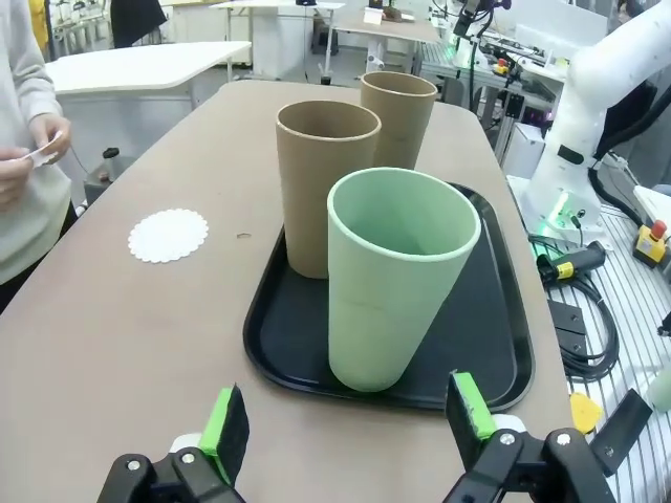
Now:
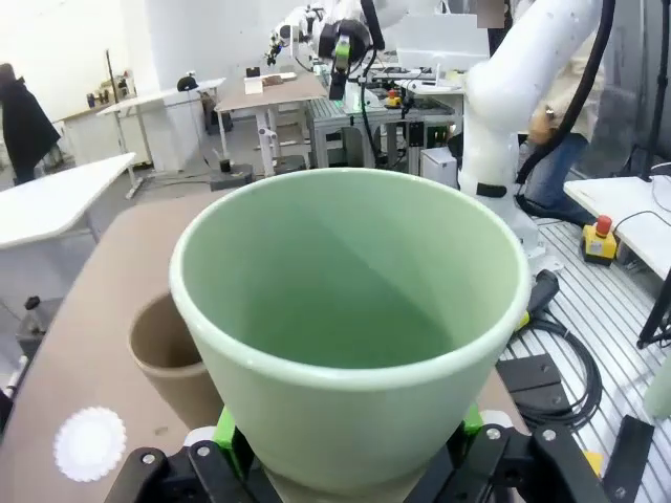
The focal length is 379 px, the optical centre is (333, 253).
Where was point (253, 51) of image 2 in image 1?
out of view
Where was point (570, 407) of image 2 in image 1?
[587, 358]
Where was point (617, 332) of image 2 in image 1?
[642, 321]
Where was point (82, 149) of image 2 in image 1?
[186, 36]
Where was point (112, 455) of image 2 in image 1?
[189, 246]
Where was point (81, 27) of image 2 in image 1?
out of view
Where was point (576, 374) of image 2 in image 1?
[598, 335]
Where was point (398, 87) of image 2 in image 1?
[509, 59]
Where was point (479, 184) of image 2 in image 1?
[562, 146]
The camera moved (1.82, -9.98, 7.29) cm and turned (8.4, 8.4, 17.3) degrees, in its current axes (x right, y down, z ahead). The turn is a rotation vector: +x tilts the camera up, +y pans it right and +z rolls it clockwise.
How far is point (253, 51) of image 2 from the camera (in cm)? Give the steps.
Same point in image 1: out of view, so can't triangulate
Depth ≈ 459.6 cm
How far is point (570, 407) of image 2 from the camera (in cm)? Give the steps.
Same point in image 1: (587, 358)
Lens distortion: too large to triangulate
Depth ≈ 43.1 cm
